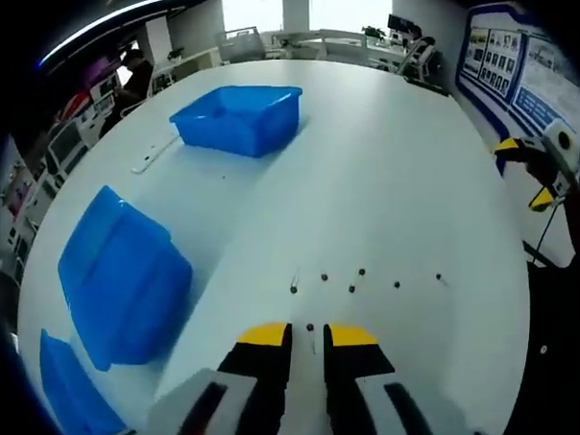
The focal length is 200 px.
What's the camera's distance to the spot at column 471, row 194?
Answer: 7in.
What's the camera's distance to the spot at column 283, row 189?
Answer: 8in.
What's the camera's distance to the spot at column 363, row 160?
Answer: 9in.
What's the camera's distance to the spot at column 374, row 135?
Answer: 10in.
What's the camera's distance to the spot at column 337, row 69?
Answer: 20in.
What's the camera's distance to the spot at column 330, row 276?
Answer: 6in.
